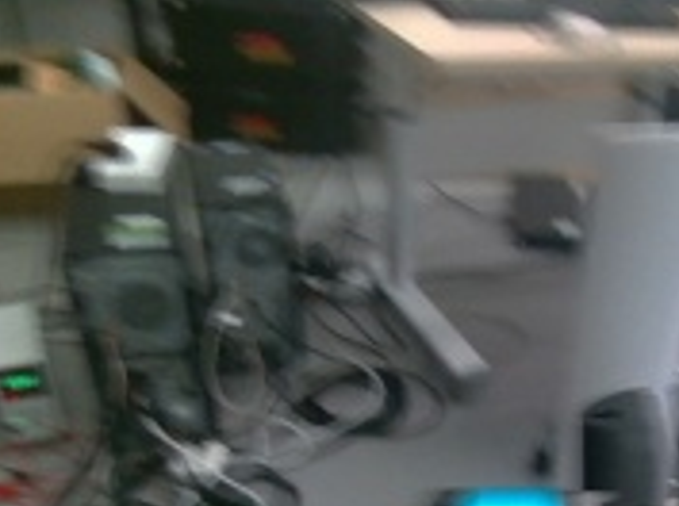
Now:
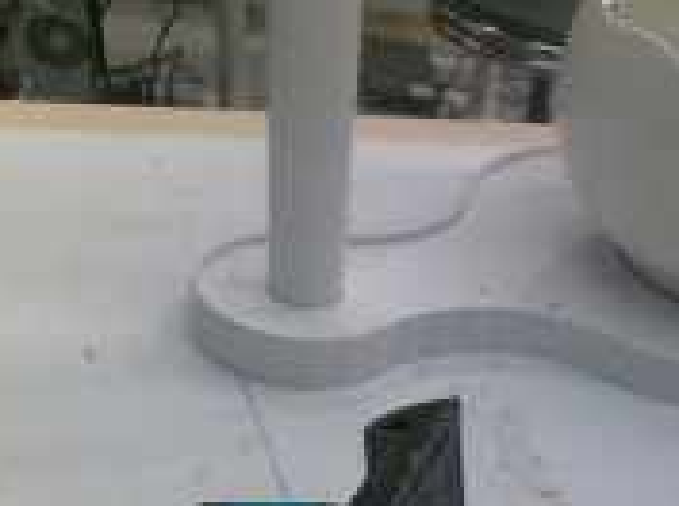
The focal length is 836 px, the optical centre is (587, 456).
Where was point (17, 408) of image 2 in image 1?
out of view
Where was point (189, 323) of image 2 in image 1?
out of view
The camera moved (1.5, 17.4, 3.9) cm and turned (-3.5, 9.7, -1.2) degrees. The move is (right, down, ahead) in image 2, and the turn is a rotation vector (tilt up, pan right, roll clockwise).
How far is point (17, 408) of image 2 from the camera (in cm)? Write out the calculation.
Match in image 1: out of view, so can't triangulate
Depth ≈ 19.0 cm
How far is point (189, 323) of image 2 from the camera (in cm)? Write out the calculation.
Match in image 1: out of view, so can't triangulate
Depth ≈ 22.4 cm
